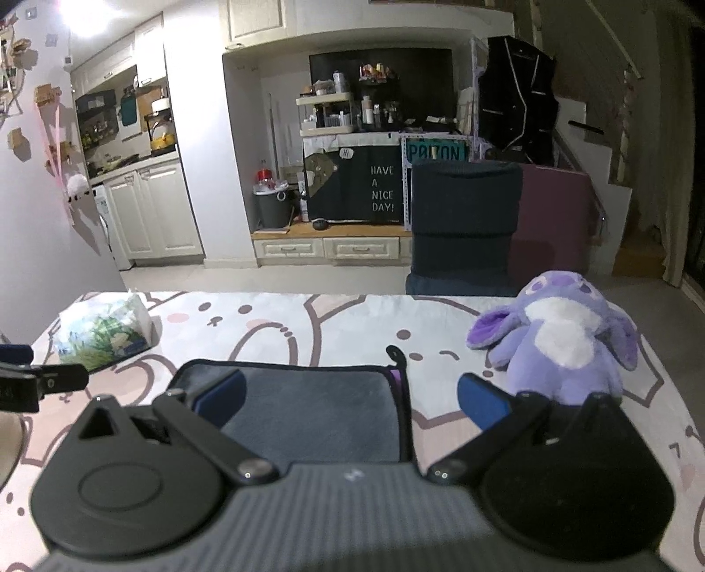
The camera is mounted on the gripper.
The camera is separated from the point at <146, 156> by 2.04 metres.
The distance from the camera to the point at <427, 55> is 1.68 metres.
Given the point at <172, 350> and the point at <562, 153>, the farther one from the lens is the point at <562, 153>.
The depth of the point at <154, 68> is 1.50 metres.
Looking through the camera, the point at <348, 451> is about 0.30 metres away.
